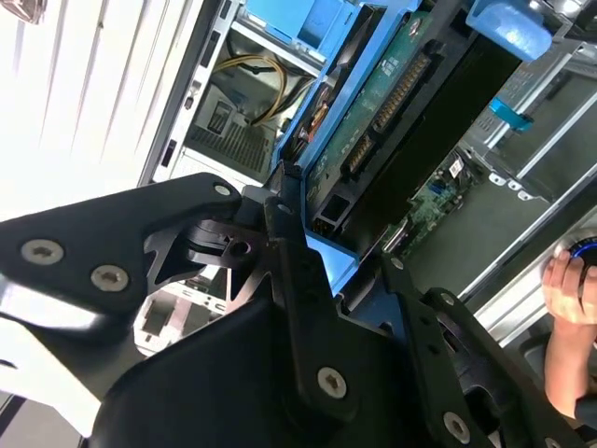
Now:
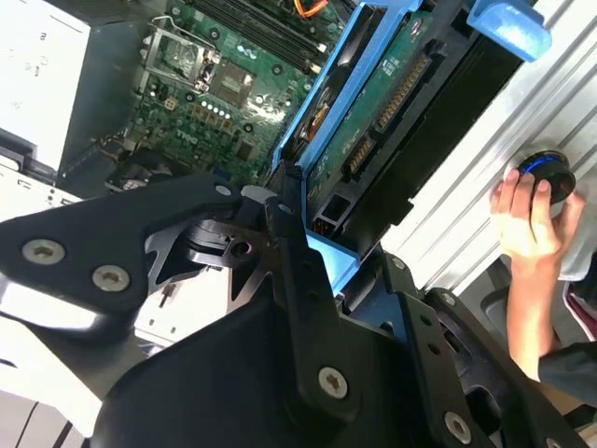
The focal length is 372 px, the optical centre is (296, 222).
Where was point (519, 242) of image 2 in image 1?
[566, 311]
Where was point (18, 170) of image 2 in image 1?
[183, 285]
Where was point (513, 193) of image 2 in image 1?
[564, 271]
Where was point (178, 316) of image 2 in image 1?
hidden
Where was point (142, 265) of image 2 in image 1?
on the gripper
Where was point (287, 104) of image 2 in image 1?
hidden
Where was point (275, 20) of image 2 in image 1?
hidden
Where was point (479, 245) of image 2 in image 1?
[527, 307]
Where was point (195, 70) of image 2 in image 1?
hidden
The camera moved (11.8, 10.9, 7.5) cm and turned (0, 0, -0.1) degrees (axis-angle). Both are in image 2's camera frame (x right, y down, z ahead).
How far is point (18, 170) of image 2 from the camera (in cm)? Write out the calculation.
Same point in image 1: (183, 285)
Lens distortion: small
Without the rotation = (183, 285) rotated by (0, 0, 0.1) degrees = (183, 285)
Shift in x = 183 − 18 = 165 px
Pixels from centre = 183 − 296 = -113 px
Depth = (focal length × move right − pixels from centre × move ahead) ÷ shift = (372 × 11.8 − (-113) × 7.5) ÷ 165 = (4389.6 − (-847.5)) ÷ 165 = 5237.1 ÷ 165 = 31.7 cm
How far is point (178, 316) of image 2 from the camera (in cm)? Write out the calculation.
Same point in image 1: hidden, so can't triangulate
Depth ≈ 63.9 cm
